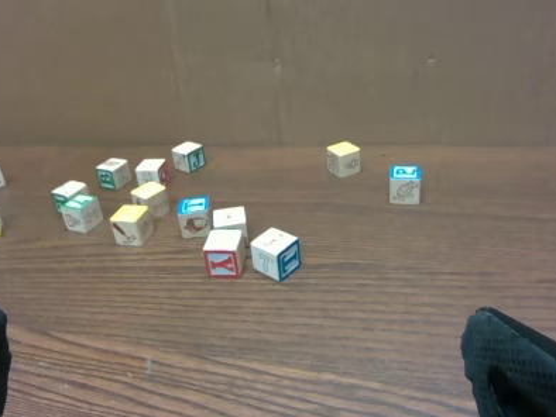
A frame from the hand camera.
[request] Set the gripper width for the Y-printed cube at pixel (x=275, y=245): how wide is it (cm)?
[reply] 4.7cm
[request] Who's farther from the camera here, the green-faced cube at pixel (x=188, y=154) or the Y-printed cube at pixel (x=275, y=245)?
[reply] the green-faced cube
[request] need distance the green-faced cube at pixel (x=188, y=154) to the Y-printed cube at pixel (x=275, y=245)
(in cm)
[reply] 24.8cm
